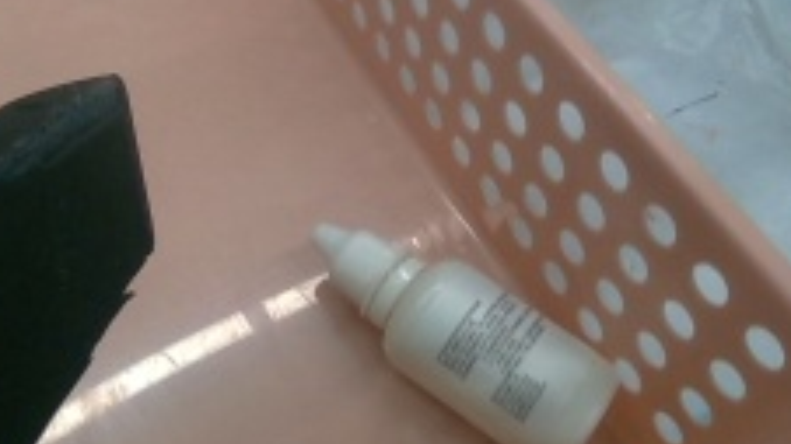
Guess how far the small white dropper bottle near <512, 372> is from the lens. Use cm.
Roughly 16.9 cm
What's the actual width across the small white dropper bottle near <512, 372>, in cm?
Roughly 2.9 cm
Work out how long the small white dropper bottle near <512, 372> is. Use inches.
Roughly 3.3 in
